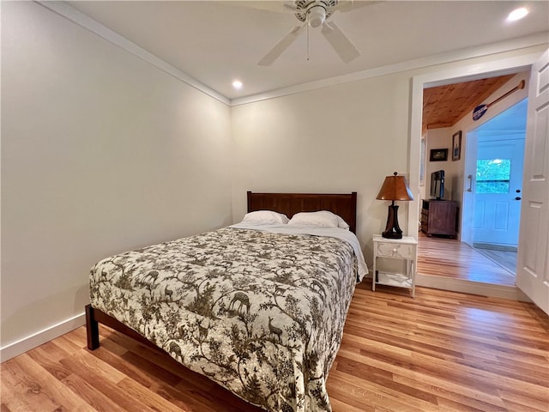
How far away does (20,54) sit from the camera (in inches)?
64.4

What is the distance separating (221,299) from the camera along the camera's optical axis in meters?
1.14

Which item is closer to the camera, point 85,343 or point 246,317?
point 246,317

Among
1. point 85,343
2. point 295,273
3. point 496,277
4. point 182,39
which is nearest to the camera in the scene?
point 295,273

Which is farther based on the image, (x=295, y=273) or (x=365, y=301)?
(x=365, y=301)

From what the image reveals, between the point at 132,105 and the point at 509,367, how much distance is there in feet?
12.3

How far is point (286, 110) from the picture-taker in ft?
11.1

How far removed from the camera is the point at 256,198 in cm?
366

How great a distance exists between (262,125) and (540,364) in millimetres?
3648

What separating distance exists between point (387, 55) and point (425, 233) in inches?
165

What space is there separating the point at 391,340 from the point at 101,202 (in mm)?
2757

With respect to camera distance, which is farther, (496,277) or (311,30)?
(496,277)

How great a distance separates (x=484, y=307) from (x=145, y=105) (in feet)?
13.3

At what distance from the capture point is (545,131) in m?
1.99

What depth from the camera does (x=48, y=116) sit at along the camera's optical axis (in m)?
1.78

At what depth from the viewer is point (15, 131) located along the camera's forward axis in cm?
162

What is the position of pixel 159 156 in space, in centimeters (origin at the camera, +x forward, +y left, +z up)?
(266, 134, 58)

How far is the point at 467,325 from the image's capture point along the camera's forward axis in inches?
76.8

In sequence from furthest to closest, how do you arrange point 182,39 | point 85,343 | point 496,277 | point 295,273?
point 496,277, point 182,39, point 85,343, point 295,273

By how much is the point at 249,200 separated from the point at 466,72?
3059mm

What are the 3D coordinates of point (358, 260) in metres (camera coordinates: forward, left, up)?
(2.31, -0.85, -0.55)

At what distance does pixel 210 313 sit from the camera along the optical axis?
1145mm

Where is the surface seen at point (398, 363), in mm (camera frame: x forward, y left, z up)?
(1539, -836, -1061)
